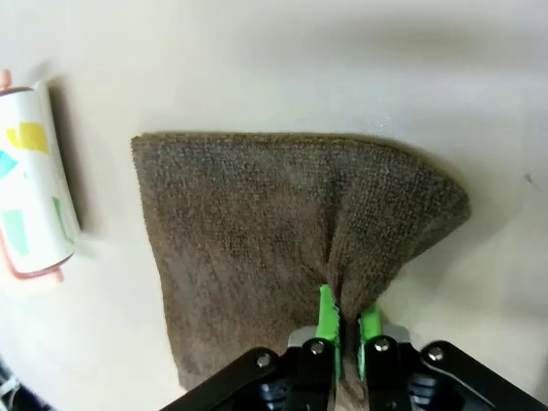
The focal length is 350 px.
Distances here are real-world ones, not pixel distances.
The spot at pixel x=56, y=173 and the spot at pixel x=509, y=115 sit about 22.9 centimeters from each other.
The spot at pixel x=207, y=0 is at a depth of 13.5 centimeters.
Seen from the camera, the spot at pixel x=509, y=115 lies at a depth of 10.6 centimeters.
The distance between the lens and the spot at pixel x=87, y=26 is 16.3 centimeters.
The camera sees the spot at pixel x=119, y=394 at a depth of 28.5 centimeters.
The real-world distance between the spot at pixel x=218, y=110 and the spot at pixel x=207, y=0 is approximately 5.1 centimeters.
Behind the spot at pixel x=218, y=110, at a greater camera distance, sits the spot at pixel x=19, y=360, by 26.4 centimeters.
Measured point to point, the spot at pixel x=87, y=26 and the spot at pixel x=119, y=394 are 31.0 centimeters apart.
